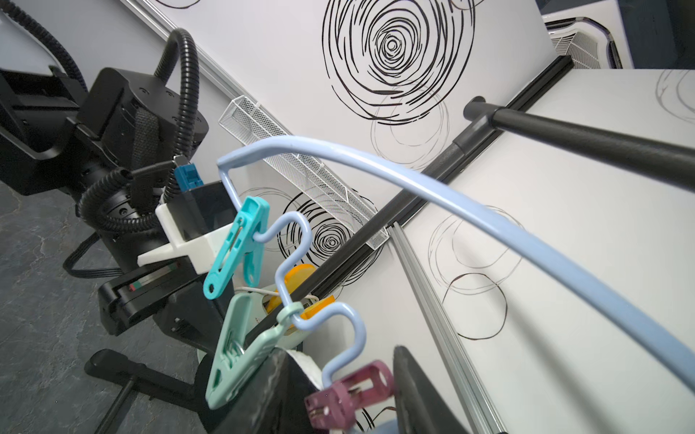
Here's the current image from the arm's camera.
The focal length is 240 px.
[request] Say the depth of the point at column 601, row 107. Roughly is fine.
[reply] 45 cm
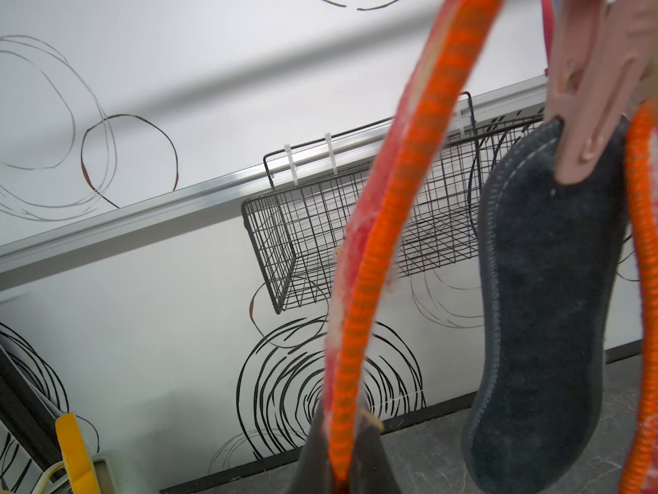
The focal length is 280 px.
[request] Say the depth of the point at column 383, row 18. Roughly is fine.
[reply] 33 cm
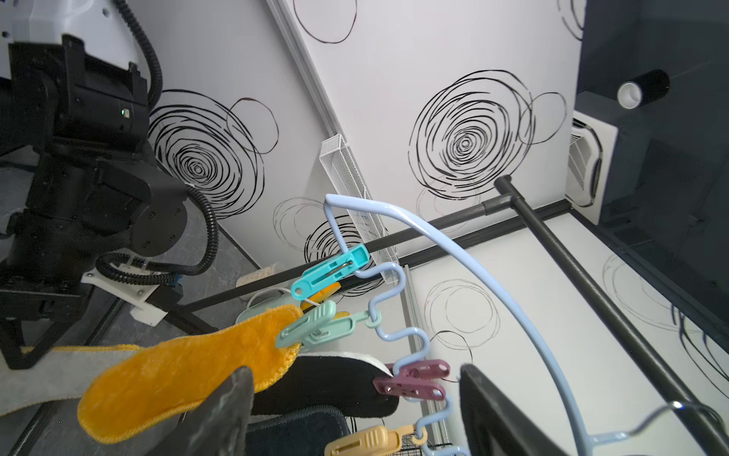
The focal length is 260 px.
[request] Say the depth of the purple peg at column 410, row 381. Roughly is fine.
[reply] 23 cm
